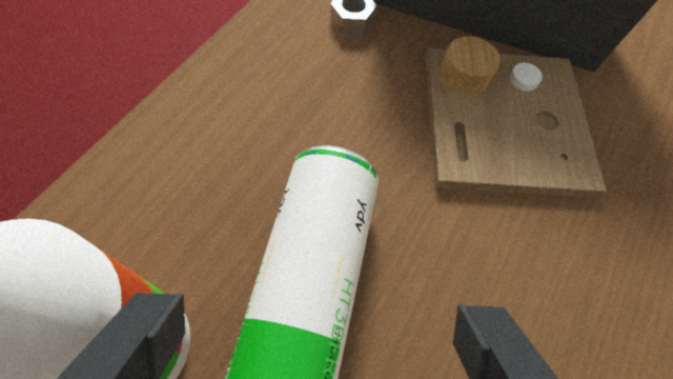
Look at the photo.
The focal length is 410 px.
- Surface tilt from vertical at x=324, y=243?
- About 79 degrees.
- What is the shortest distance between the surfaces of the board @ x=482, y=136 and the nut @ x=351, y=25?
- About 5.4 cm.
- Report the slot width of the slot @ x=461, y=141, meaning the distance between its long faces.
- About 0.7 cm.
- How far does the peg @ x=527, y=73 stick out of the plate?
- About 0.6 cm.
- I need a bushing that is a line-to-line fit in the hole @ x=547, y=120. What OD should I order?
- About 1.7 cm.
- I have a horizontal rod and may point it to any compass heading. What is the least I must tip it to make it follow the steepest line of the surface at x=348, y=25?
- About 90 degrees.
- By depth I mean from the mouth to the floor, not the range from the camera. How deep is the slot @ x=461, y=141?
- About 0.7 cm.
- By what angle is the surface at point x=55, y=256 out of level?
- About 61 degrees.
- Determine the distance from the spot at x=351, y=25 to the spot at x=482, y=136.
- About 13.9 cm.
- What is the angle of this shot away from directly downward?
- About 26 degrees.
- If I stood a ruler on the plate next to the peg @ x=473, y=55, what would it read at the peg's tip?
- About 2.1 cm.
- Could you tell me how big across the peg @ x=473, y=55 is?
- About 3.8 cm.
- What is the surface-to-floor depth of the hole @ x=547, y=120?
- About 0.4 cm.
